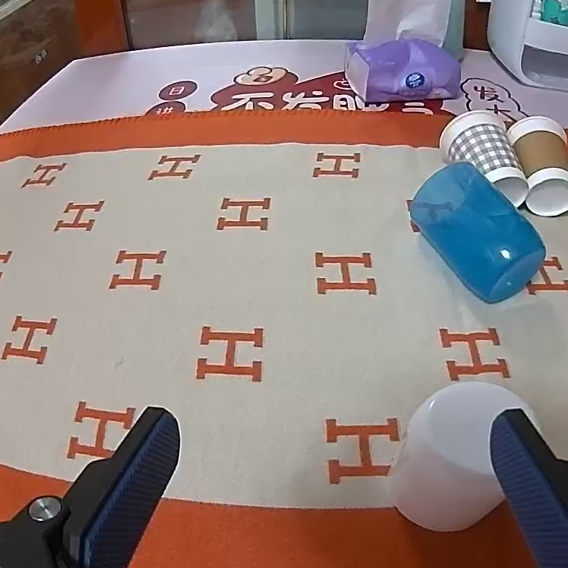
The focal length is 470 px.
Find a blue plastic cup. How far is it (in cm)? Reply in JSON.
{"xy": [490, 245], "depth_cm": 33.7}
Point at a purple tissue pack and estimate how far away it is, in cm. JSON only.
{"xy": [405, 67], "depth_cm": 55.6}
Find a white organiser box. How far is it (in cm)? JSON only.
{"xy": [557, 56], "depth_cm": 62.3}
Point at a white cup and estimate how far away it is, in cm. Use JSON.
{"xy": [443, 485], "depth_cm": 19.8}
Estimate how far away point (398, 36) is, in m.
0.558
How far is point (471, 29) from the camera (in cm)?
74.4
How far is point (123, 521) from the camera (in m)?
0.071
